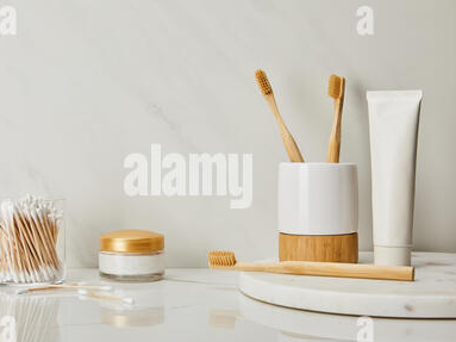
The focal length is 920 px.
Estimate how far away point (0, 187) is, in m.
1.014
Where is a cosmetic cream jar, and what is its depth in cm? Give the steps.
Location: (131, 255)
Edges: (99, 254), (163, 256)
Apparent size = √((163 - 99)² + (256 - 254)²) = 64 px
Real size ≈ 6.5 cm
Depth = focal length · real size / apparent size = 920 · 6.5 / 64 = 93.4 cm
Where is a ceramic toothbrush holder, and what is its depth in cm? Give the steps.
Location: (318, 212)
Edges: (316, 163), (320, 261)
Apparent size = √((320 - 316)² + (261 - 163)²) = 98 px
Real size ≈ 9.4 cm
Depth = focal length · real size / apparent size = 920 · 9.4 / 98 = 88.2 cm
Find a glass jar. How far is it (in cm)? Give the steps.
Location: (24, 241)
Edges: (20, 198), (27, 285)
Apparent size = √((27 - 20)² + (285 - 198)²) = 87 px
Real size ≈ 8.7 cm
Depth = focal length · real size / apparent size = 920 · 8.7 / 87 = 92.0 cm
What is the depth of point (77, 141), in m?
1.013
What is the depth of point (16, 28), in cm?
101.0
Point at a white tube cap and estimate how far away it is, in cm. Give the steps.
Location: (392, 255)
Edges: (374, 255), (410, 256)
Apparent size = √((410 - 374)² + (256 - 255)²) = 36 px
Real size ≈ 3.5 cm
Depth = focal length · real size / apparent size = 920 · 3.5 / 36 = 89.4 cm
